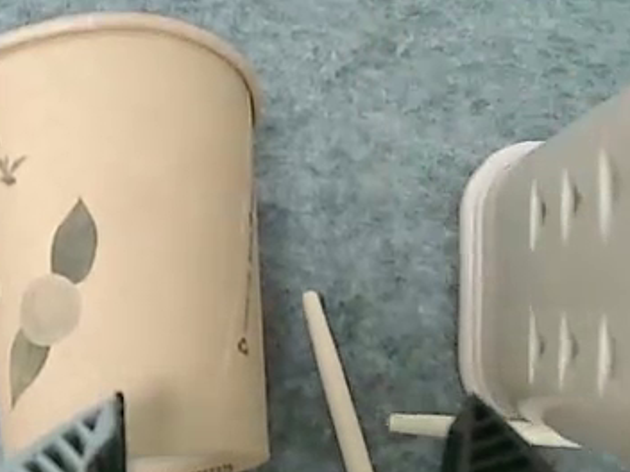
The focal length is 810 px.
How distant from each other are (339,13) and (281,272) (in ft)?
0.25

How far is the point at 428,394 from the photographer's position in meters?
0.20

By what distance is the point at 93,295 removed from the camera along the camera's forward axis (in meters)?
0.14

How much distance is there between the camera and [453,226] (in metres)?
0.21

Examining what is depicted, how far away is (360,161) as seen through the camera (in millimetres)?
218

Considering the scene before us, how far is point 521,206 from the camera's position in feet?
0.60

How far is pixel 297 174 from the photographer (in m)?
0.21

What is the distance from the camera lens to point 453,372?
20.6 centimetres

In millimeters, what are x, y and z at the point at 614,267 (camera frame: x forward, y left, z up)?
(145, -49, -5)

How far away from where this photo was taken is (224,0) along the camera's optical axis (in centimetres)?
22.6

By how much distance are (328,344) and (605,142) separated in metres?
0.08

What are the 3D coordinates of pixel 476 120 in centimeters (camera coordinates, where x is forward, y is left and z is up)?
(22.4, -4.2, 3.0)

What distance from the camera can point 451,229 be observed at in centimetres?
21.5

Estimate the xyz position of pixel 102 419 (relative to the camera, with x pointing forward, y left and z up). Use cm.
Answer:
(11.6, 3.1, -2.7)
